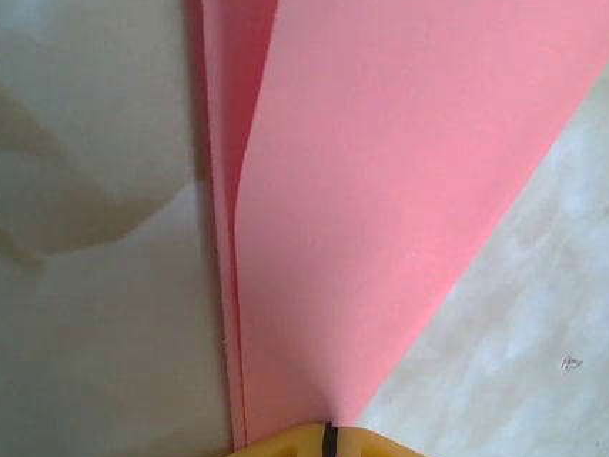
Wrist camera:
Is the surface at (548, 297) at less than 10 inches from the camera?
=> yes
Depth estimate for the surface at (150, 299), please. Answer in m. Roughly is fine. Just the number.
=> 0.06
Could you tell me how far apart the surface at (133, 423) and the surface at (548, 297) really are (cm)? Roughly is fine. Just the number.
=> 9
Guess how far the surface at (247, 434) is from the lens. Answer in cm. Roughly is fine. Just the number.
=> 8
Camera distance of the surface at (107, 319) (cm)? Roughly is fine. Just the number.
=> 6
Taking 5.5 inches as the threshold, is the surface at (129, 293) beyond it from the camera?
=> no
